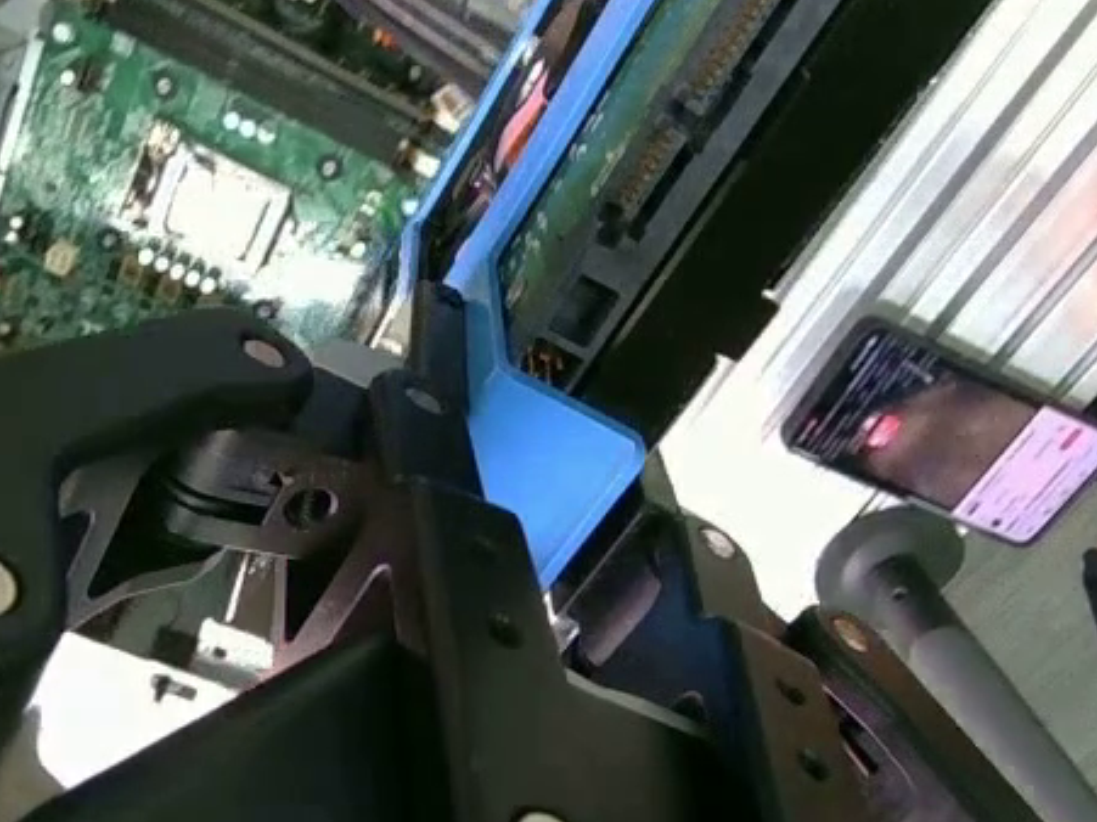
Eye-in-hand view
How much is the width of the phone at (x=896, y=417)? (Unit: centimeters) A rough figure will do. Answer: 8 centimeters
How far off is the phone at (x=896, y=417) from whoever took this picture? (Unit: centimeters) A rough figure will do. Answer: 48 centimeters
